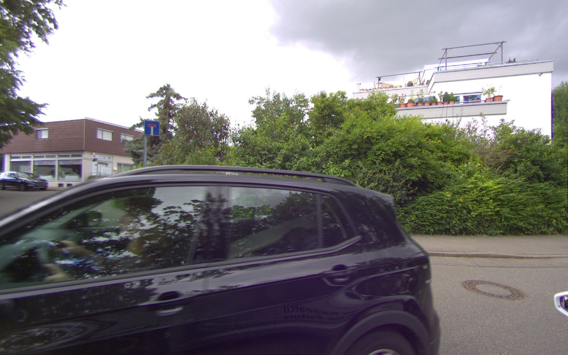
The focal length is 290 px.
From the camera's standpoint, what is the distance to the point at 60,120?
1223 inches

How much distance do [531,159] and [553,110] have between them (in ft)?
77.2

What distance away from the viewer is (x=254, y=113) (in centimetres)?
948

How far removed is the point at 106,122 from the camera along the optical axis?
3259 cm

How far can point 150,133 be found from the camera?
8.56 m

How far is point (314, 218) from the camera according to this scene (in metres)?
3.23

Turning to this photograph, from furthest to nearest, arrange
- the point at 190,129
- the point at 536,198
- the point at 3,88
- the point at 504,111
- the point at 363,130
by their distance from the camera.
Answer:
1. the point at 3,88
2. the point at 504,111
3. the point at 190,129
4. the point at 536,198
5. the point at 363,130

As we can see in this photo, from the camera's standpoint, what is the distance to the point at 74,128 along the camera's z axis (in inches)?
1204

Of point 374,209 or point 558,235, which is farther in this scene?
point 558,235

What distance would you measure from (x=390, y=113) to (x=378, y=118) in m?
0.44

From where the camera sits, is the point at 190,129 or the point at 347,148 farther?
the point at 190,129

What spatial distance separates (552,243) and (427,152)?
387cm

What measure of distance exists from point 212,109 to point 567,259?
1168 centimetres

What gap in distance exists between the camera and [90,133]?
3076 centimetres

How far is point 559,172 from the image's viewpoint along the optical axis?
30.3 ft

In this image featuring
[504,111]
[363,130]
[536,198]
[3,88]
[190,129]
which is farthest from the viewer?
[3,88]

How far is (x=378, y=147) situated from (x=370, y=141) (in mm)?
480

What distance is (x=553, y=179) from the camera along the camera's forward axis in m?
9.22

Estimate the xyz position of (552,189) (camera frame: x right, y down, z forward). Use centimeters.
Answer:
(817, 30, 894)

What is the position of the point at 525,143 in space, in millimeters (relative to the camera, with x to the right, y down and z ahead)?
(7800, -1132, 9485)

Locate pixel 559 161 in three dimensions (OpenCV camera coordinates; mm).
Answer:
(9114, -579, 9698)

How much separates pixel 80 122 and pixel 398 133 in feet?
109
